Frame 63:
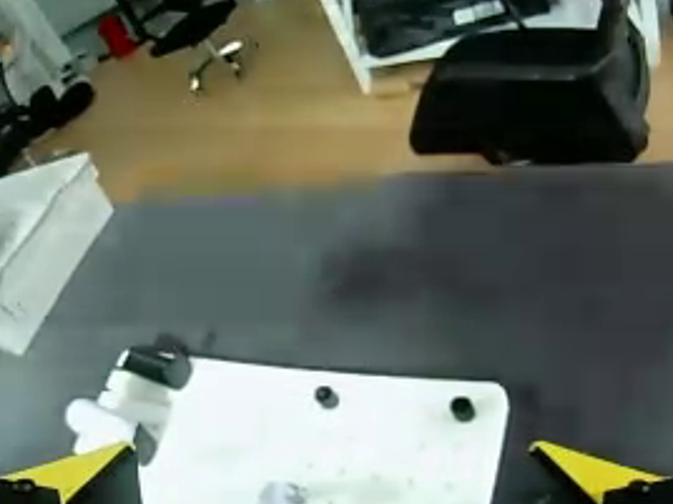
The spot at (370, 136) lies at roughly 1922 mm from the camera.
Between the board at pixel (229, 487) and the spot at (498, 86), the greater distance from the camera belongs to the spot at (498, 86).
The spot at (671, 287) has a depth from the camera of 262 mm.
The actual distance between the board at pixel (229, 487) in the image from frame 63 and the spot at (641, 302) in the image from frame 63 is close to 261 mm.
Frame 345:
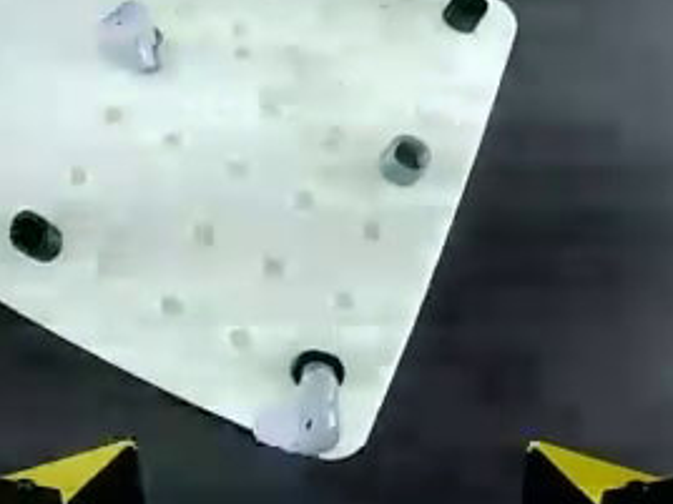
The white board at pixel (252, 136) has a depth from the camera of 143 mm.
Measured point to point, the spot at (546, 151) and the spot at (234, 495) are 144 mm apart.
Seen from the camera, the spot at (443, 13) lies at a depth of 162 mm.
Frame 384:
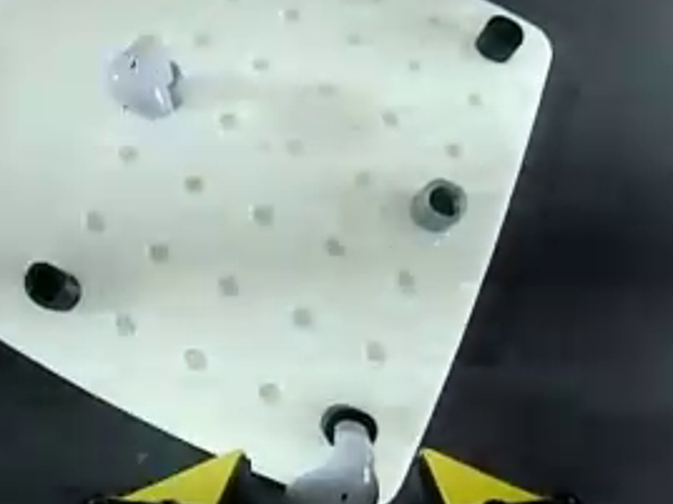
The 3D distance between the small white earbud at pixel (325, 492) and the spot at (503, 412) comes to 67 mm.
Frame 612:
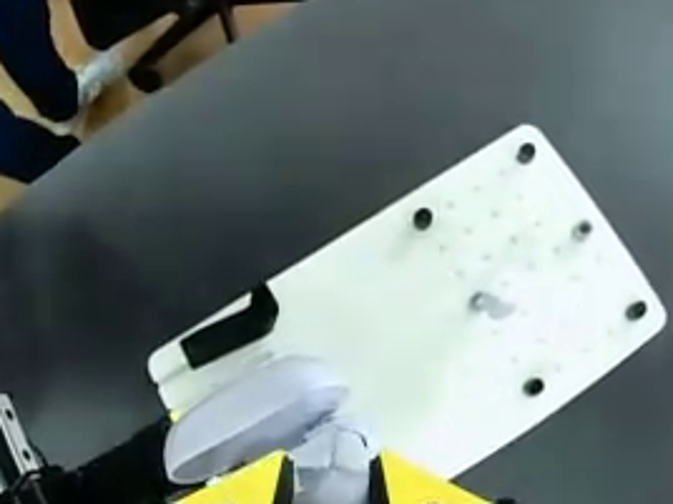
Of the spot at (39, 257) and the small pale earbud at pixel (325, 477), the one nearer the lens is the small pale earbud at pixel (325, 477).
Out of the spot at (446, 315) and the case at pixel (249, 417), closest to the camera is the case at pixel (249, 417).
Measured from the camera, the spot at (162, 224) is 361 mm away.
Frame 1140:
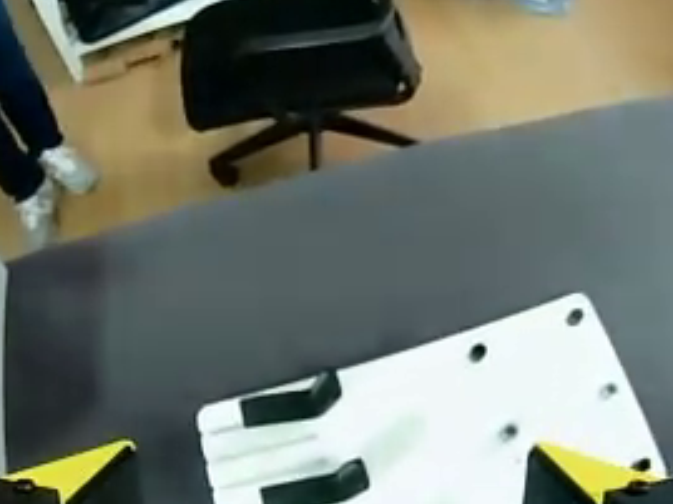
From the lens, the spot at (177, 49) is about 1885 mm away.
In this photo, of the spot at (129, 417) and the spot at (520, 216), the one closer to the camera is the spot at (129, 417).
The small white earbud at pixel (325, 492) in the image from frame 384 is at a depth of 93 mm.
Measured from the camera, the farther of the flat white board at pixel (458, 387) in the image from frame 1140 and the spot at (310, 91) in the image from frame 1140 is the spot at (310, 91) in the image from frame 1140.
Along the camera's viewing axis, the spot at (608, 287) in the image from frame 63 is 283 mm out.
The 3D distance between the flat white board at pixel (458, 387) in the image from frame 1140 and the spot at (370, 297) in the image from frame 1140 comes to 96 mm.
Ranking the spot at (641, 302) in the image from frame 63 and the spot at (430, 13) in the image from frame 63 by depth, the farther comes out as the spot at (430, 13) in the image from frame 63.
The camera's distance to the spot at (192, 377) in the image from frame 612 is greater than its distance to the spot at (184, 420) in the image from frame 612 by 205 mm.
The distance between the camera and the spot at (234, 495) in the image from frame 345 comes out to 129 mm.
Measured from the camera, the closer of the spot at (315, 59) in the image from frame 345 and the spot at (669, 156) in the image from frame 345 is the spot at (315, 59) in the image from frame 345.
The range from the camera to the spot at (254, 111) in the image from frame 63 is 2450 mm.
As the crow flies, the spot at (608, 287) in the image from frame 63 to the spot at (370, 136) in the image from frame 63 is 1699 mm.
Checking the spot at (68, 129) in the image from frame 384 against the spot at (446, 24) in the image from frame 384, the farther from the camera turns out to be the spot at (446, 24) in the image from frame 384.
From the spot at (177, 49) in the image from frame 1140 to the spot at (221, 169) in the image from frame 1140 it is 779 mm.
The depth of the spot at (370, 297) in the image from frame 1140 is 398 mm.
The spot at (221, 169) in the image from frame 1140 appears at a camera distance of 1432 mm.
